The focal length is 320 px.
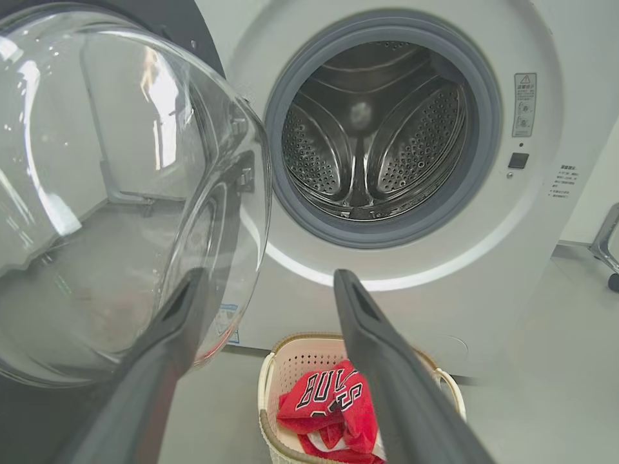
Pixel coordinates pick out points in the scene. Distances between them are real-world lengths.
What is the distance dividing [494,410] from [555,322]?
1.248ft

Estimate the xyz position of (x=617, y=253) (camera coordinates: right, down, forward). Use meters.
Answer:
(1.100, 0.077, 1.191)

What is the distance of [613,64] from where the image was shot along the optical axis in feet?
1.178

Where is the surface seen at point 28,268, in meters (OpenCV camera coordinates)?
(-0.147, 0.020, 0.150)

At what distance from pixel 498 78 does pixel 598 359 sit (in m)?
0.732

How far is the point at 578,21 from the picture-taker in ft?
1.120

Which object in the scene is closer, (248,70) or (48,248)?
(48,248)

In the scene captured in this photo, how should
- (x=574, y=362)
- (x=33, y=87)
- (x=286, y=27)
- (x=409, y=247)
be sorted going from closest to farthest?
1. (x=33, y=87)
2. (x=286, y=27)
3. (x=409, y=247)
4. (x=574, y=362)

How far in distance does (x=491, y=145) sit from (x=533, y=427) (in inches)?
20.46

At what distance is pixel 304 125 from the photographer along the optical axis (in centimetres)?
76.4

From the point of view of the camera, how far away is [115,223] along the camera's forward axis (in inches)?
7.43

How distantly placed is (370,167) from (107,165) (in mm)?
704

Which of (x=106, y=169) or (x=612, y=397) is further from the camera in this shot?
(x=612, y=397)

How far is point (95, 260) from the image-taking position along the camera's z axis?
0.588ft

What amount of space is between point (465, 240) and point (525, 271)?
10.0 cm

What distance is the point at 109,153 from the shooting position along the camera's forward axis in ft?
0.587

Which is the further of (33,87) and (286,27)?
(286,27)

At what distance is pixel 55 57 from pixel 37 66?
12mm

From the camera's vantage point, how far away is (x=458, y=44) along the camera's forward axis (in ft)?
1.226

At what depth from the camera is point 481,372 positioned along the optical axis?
63.3 cm

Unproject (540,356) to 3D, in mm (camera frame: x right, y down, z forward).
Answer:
(515, 278, 747)

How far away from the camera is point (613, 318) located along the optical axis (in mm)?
880

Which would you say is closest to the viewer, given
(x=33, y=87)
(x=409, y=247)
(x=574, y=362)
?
(x=33, y=87)
